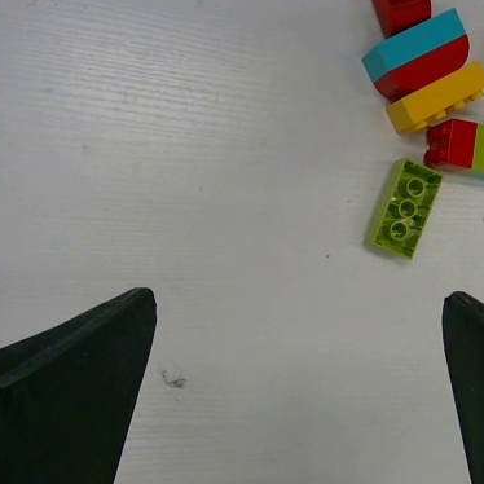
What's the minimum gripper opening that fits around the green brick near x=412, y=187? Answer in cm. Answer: 3.5 cm
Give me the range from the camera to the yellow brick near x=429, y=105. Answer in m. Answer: 0.333 m
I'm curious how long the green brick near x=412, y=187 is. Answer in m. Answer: 0.063 m
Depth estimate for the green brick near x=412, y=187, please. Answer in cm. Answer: 35.5 cm
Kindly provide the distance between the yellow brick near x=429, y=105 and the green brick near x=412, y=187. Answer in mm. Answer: 56 mm
